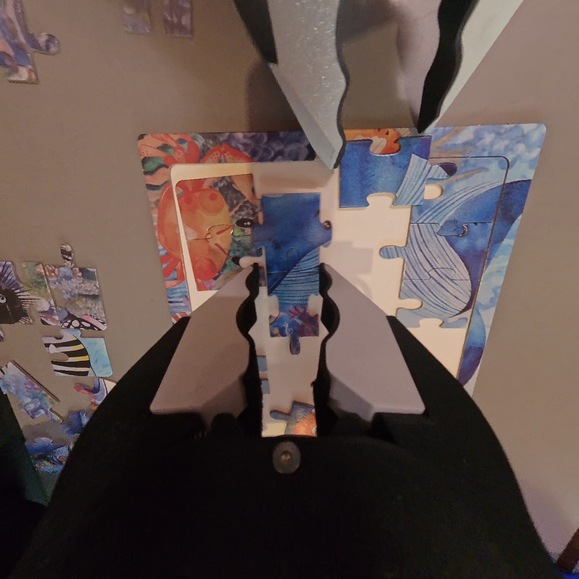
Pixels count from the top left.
Can you tell if the spot at [505, 189] is closer to the camera than the spot at [172, 530]?
Options: Yes | No
-> No
I wonder if the spot at [577, 519] is further away from the camera than the spot at [464, 300].
Options: No | Yes
-> Yes
distance from camera to the spot at [363, 260]?
Options: 3 in | 6 in
-> 6 in
